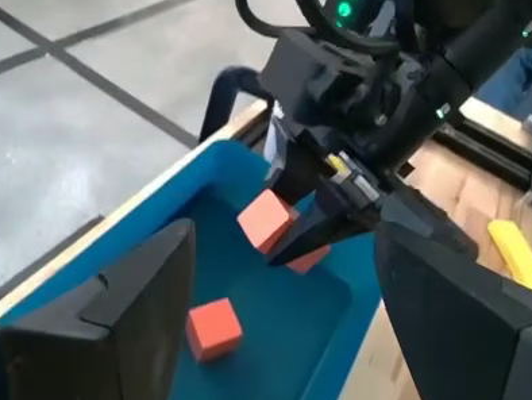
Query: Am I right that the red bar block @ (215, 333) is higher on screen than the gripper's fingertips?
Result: no
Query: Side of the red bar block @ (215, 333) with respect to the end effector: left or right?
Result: left
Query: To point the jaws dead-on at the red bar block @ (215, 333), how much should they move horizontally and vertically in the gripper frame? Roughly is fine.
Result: 1 inch left; 6 inches down
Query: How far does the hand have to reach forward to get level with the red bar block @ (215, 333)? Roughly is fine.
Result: 6 inches
